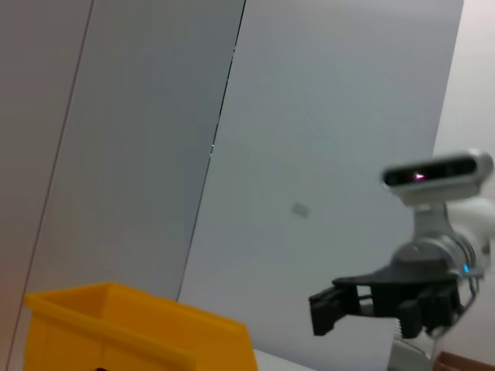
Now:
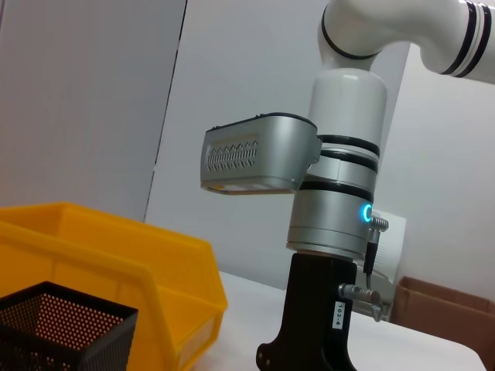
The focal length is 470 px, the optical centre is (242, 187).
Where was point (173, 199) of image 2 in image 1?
[207, 273]
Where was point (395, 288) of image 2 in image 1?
[433, 364]
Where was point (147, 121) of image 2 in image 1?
[185, 199]
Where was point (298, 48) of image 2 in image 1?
[327, 131]
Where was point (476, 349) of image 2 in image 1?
out of view
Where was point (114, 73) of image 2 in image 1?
[157, 157]
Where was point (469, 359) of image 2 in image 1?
out of view
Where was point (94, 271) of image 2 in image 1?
[140, 356]
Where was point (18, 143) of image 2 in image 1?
[71, 226]
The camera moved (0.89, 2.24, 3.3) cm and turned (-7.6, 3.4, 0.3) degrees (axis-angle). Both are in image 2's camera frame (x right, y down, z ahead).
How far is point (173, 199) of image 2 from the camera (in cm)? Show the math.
Same point in image 1: (207, 273)
Lens distortion: small
Corrected for the turn = (207, 273) rotated by (7.6, -3.4, -0.3) degrees = (180, 210)
Parallax in y = 210 - 199 = 11 px
Pixels from centre = 210 - 187 = 23 px
Depth = (focal length * move down - pixels from centre * move ahead) / parallax = (470 * 2.24 - 23 * 3.3) / 11 = (1052.8 - 75.9) / 11 = 976.9 / 11 = 88.8 cm
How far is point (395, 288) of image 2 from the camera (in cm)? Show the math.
Same point in image 1: (433, 364)
Lens distortion: small
Corrected for the turn = (433, 364) rotated by (7.6, -3.4, -0.3) degrees = (395, 292)
Parallax in y = 292 - 288 = 4 px, too small to triangulate
Depth by eye ≈ 254.6 cm
